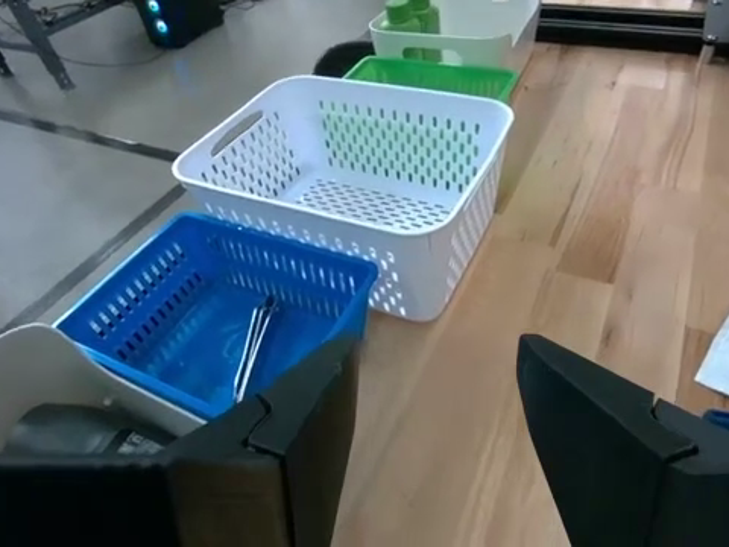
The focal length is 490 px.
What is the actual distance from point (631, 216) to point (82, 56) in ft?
12.28

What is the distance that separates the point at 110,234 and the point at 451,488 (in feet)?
6.42

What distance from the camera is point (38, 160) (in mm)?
2399

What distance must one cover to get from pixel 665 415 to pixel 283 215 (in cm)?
24.2

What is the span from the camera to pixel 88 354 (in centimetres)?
25.3

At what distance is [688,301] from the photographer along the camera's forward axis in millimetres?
295

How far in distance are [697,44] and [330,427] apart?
0.63 metres

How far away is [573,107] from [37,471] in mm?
526

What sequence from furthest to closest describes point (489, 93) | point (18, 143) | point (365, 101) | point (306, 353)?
point (18, 143) > point (489, 93) > point (365, 101) > point (306, 353)

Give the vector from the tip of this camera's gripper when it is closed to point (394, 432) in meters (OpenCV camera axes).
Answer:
(-0.001, 0.067, 0.159)

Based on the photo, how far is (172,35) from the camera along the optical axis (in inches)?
124.53

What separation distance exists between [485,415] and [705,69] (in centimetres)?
47.2

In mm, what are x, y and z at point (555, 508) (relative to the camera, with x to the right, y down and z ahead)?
(91, 112, 226)

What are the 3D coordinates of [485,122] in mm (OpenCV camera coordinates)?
(84, -105, 338)

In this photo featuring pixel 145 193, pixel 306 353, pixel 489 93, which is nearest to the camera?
pixel 306 353

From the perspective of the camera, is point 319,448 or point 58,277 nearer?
point 319,448

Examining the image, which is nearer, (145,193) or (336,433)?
(336,433)

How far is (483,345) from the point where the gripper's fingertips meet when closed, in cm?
19.8

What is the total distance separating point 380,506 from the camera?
240 mm

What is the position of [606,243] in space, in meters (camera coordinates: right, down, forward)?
(0.174, -0.021, 0.341)

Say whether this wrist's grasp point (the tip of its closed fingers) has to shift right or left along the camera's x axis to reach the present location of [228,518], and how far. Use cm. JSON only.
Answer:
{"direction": "left", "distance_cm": 3.0}

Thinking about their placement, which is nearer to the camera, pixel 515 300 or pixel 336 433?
pixel 336 433

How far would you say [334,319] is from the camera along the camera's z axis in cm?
32.3

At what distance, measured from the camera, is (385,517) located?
0.24 meters

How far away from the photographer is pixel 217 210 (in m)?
0.32

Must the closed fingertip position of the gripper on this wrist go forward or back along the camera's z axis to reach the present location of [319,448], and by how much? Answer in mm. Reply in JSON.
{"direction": "back", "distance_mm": 35}

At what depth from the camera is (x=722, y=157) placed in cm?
38.8
